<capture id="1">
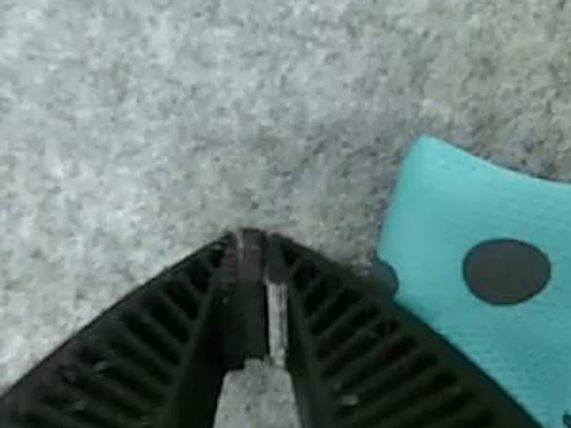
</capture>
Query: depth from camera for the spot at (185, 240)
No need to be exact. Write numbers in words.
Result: one hundred twenty-four millimetres
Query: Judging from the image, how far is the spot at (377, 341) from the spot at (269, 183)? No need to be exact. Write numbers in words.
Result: thirty-one millimetres
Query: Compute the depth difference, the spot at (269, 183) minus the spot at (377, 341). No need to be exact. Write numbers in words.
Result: twenty-one millimetres
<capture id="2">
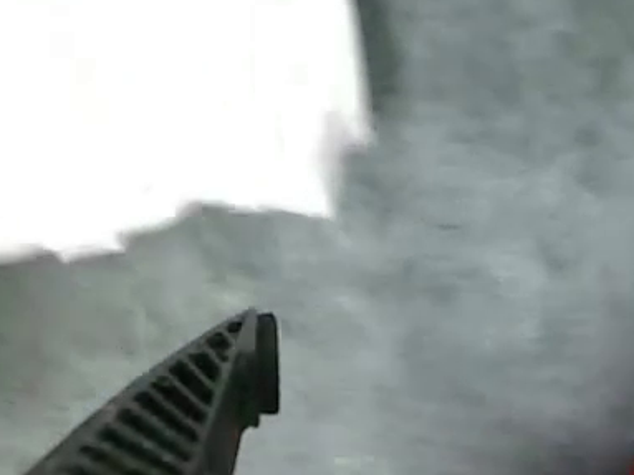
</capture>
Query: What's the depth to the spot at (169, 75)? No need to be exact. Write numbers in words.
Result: one hundred sixty-four millimetres
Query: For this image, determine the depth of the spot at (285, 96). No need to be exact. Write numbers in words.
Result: one hundred sixty-four millimetres
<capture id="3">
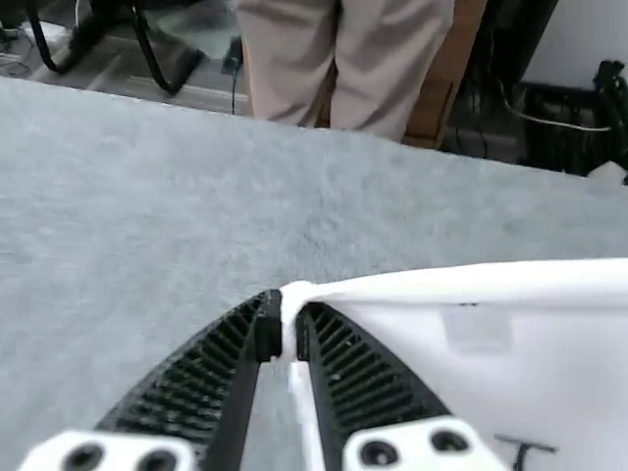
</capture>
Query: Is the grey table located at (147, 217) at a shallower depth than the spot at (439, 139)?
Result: yes
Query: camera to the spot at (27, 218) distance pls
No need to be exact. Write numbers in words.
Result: four hundred thirty-eight millimetres
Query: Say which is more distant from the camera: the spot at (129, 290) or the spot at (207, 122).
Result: the spot at (207, 122)
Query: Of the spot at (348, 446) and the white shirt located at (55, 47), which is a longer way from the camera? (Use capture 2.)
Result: the spot at (348, 446)
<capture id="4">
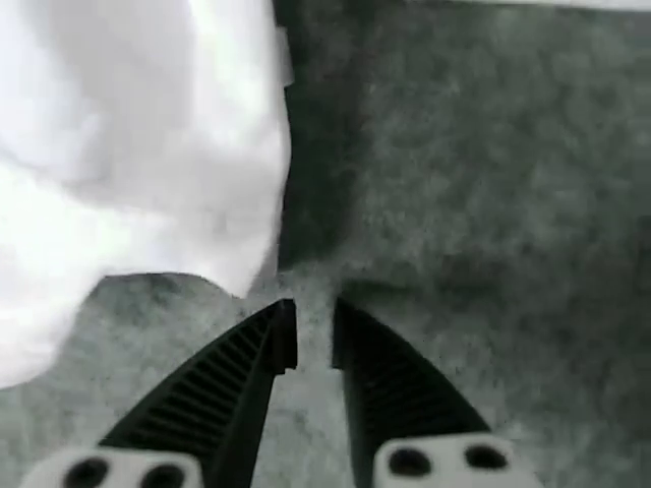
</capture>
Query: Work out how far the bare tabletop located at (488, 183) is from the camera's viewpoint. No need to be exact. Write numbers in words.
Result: one hundred twenty-five millimetres
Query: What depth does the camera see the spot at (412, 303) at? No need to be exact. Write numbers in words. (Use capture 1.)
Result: one hundred twenty-four millimetres
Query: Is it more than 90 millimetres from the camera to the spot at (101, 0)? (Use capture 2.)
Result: yes
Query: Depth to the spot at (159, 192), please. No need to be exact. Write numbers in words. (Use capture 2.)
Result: one hundred seventy-seven millimetres
